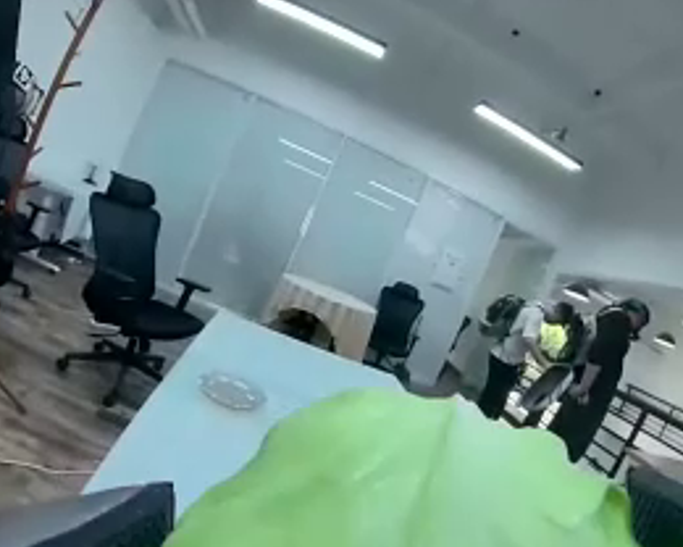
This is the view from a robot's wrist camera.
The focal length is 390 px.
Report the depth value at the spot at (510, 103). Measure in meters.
Somewhere near 4.078 meters.
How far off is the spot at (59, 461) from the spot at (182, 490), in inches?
Straight line: 47.2 inches.
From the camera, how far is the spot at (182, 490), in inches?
The spot at (182, 490) sits about 21.1 inches away.
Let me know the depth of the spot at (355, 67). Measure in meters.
4.172 meters.
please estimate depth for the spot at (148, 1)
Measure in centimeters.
The spot at (148, 1) sits about 327.3 centimeters away.
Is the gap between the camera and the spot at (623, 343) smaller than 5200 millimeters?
yes
